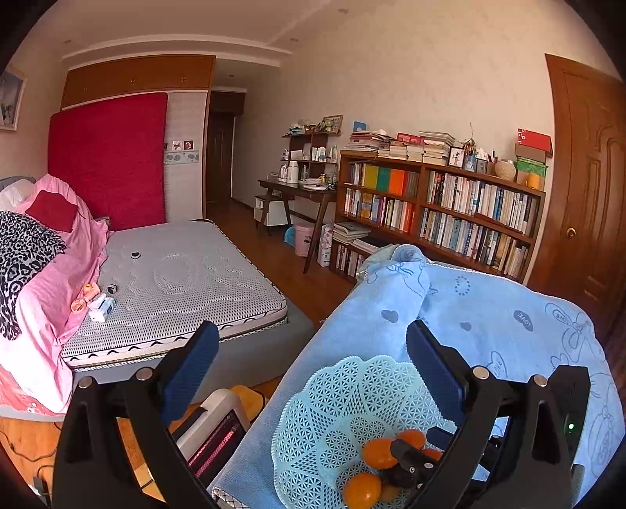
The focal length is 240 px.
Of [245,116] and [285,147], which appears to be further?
[245,116]

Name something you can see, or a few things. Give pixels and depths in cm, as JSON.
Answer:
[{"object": "bed", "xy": [176, 282], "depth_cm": 111.7}, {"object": "bookshelf", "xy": [442, 208], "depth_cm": 136.0}]

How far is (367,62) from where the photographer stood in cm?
173.0

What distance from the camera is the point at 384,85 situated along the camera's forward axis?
65.68 inches

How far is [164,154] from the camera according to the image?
2680 millimetres

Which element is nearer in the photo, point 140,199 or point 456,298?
point 456,298

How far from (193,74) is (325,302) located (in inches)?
135.99

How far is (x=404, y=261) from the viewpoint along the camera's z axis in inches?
21.08

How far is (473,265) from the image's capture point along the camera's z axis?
1208 millimetres

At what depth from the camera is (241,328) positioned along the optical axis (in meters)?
0.953

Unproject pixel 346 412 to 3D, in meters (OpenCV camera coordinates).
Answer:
(0.040, 0.175, 0.228)

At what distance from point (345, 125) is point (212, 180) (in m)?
3.885

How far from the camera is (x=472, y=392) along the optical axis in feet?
0.201

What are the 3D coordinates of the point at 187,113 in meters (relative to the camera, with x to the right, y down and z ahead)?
(-1.729, -2.006, 2.609)

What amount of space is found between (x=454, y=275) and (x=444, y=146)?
104.9 centimetres

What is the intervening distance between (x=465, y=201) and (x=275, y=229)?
2.514 metres

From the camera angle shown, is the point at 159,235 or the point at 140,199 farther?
the point at 140,199

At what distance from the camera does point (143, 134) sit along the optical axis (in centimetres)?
215.3
